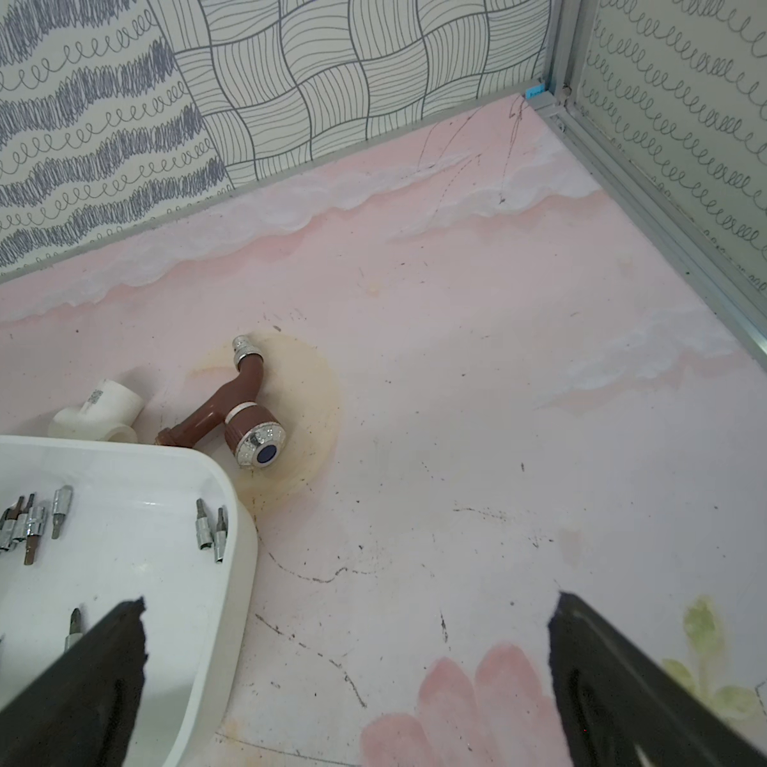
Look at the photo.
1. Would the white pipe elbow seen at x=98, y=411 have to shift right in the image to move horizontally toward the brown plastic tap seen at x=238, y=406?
Yes
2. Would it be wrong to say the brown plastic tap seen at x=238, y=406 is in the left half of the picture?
No
